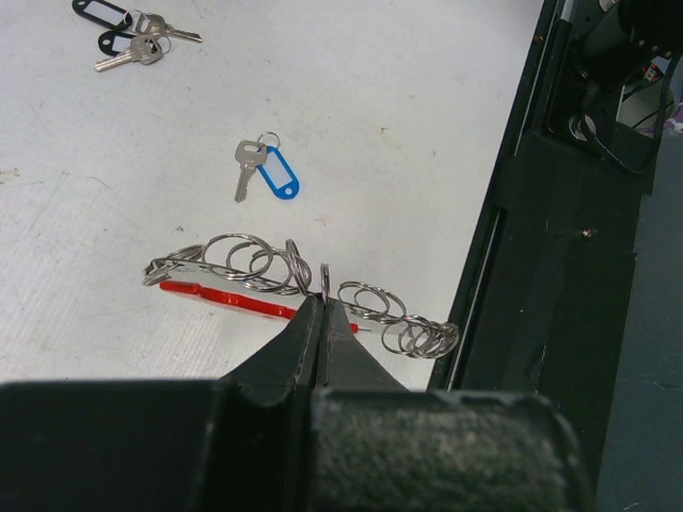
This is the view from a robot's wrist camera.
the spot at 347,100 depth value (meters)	0.37
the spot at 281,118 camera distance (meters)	0.35
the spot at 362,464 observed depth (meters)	0.03
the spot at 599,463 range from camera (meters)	0.33
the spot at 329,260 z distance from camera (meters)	0.33
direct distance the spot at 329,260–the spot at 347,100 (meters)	0.14
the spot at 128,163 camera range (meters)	0.32
